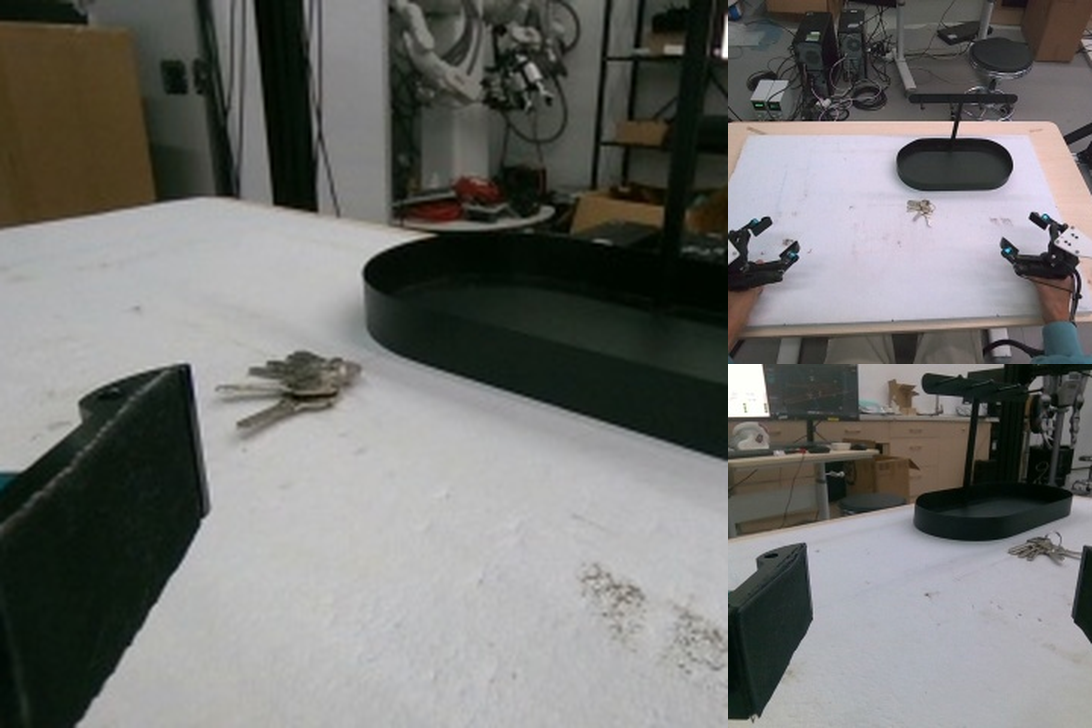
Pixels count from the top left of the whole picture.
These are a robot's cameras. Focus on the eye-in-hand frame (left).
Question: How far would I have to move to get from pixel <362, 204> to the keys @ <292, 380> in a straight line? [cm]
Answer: ~231.9 cm

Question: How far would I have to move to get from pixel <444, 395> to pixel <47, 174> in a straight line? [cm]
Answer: ~187.1 cm

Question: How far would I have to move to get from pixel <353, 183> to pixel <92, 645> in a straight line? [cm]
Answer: ~252.3 cm

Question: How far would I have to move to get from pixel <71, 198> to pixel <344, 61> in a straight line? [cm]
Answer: ~103.9 cm

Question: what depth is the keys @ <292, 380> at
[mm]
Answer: ~303 mm

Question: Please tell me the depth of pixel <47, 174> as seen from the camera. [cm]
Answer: ~186.1 cm

